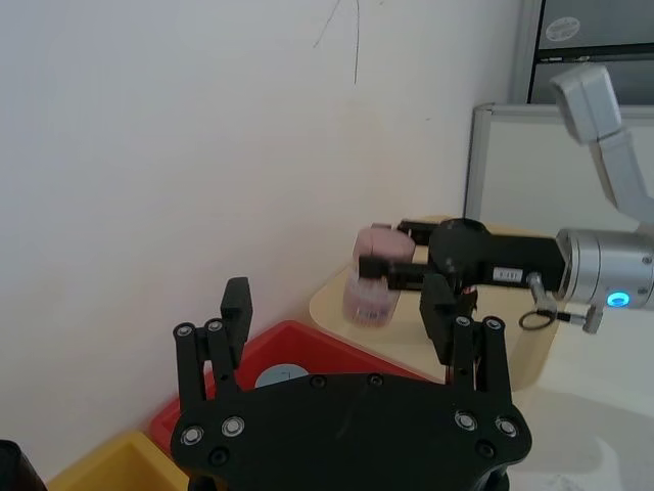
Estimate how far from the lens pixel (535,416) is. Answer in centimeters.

42.8

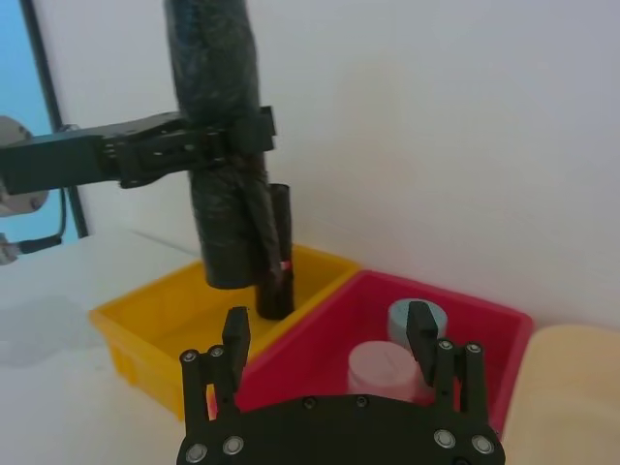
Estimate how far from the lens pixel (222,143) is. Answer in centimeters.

19.2

